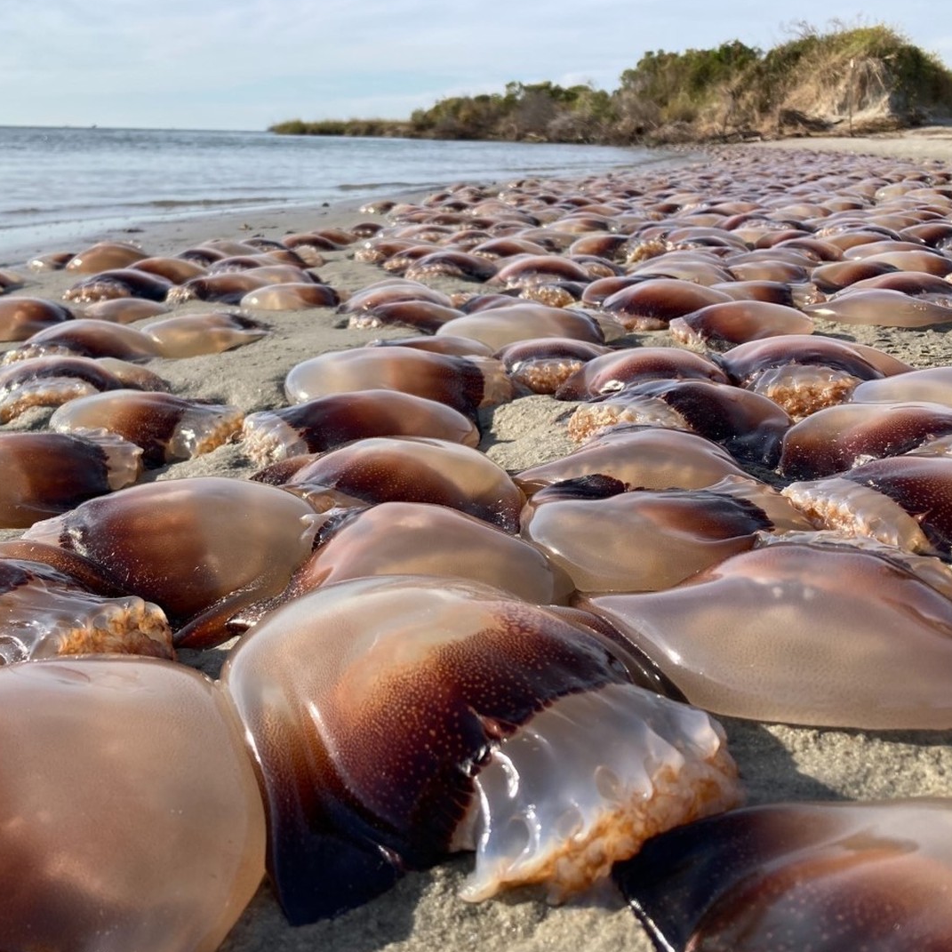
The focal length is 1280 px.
Depth reading at the brown jellyfish bell near (454, 745)? No need to be exact. Reply in plain English.
Answer: Seen from the camera, the brown jellyfish bell near (454, 745) lies at a depth of 47cm.
What is the real-world size of the brown jellyfish bell near (454, 745) at its longest? No need to be exact. Reply in plain English.
Answer: The longest side of the brown jellyfish bell near (454, 745) is approximately 18cm.
